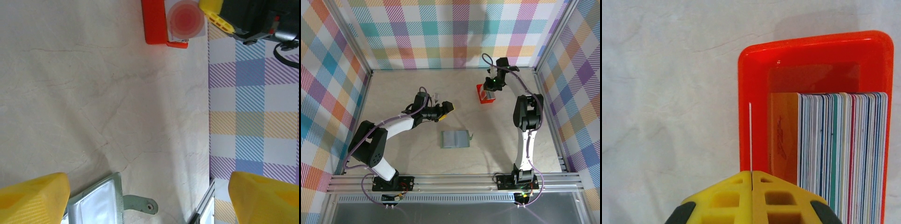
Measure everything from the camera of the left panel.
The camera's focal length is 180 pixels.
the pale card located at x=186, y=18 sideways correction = 2.3 inches right
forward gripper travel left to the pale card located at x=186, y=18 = 9.2 inches
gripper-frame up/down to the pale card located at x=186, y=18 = 3.1 inches up
